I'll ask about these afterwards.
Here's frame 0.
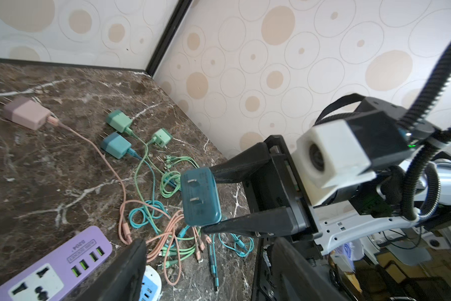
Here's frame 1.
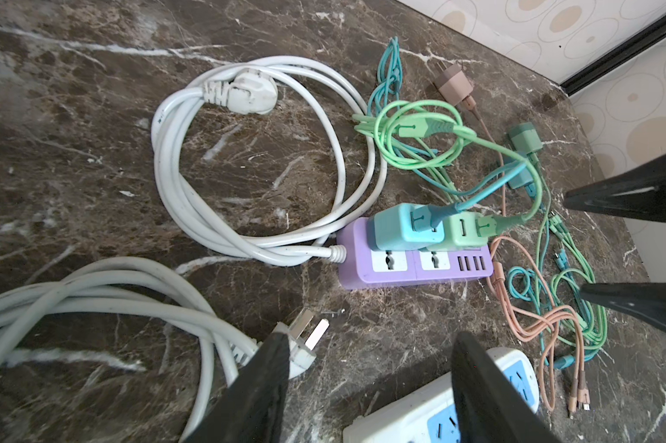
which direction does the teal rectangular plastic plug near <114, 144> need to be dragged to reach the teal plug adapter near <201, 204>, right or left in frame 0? Right
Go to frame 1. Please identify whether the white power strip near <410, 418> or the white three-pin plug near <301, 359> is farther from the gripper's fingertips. The white power strip
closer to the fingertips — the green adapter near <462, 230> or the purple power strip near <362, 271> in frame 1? The purple power strip
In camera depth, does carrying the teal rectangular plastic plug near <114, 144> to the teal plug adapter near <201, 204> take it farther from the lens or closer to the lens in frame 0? Closer
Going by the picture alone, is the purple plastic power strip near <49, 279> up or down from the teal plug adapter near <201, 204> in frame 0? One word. Down
